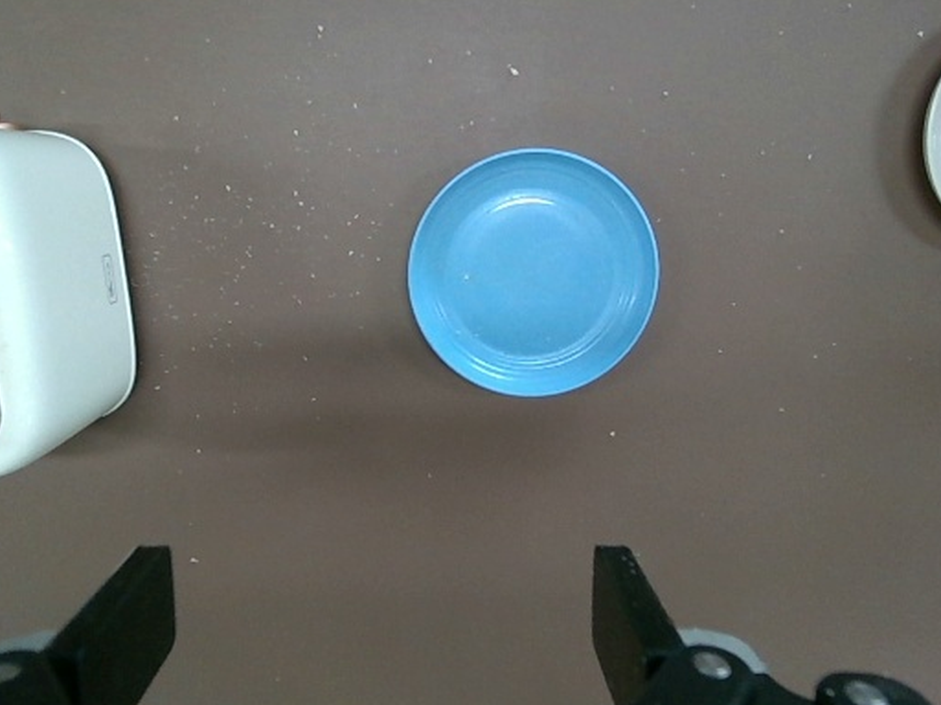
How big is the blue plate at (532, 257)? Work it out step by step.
Actual size ~ 19.8 cm
Edge pixels: (408, 272), (658, 272)
Apparent size = 658 - 408 = 250 px
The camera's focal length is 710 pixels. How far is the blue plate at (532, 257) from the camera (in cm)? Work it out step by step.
Depth = focal length * actual size / apparent size = 710 * 19.8 / 250 = 56.2 cm
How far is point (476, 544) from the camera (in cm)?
62.3
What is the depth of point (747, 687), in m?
0.099
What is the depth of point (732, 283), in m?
0.590
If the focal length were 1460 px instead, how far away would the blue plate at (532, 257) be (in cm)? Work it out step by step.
Depth = focal length * actual size / apparent size = 1460 * 19.8 / 250 = 115.6 cm
